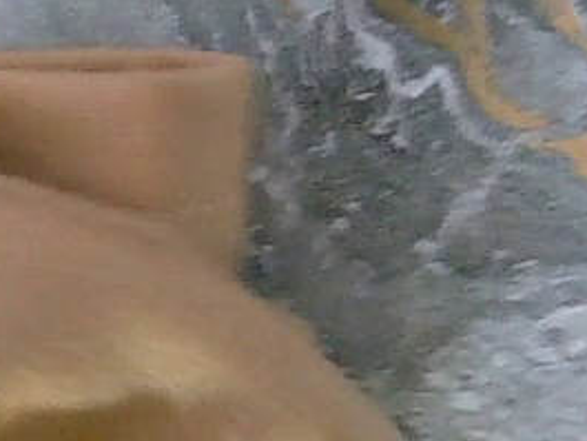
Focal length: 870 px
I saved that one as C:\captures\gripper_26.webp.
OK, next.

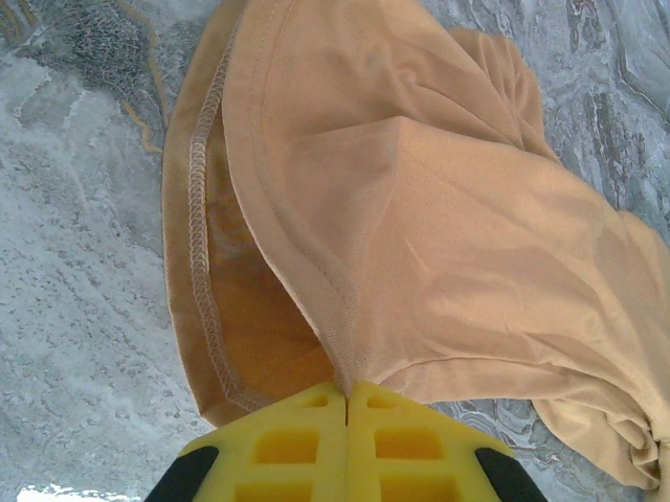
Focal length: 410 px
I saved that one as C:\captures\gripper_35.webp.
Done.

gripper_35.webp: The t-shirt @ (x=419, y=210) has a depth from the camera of 19.6cm.
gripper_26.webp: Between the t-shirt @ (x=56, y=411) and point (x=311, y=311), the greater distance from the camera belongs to point (x=311, y=311).
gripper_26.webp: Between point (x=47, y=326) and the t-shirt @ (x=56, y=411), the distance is 0.6cm.
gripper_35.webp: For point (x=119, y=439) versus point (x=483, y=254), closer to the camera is point (x=119, y=439).
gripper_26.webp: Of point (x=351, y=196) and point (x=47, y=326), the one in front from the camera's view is point (x=47, y=326).
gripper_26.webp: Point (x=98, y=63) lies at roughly 8.3cm from the camera.
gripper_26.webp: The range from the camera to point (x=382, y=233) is 8.9cm.
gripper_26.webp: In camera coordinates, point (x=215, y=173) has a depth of 8.3cm.
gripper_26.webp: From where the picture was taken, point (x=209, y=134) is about 8.1cm away.
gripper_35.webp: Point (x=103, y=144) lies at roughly 15.0cm from the camera.
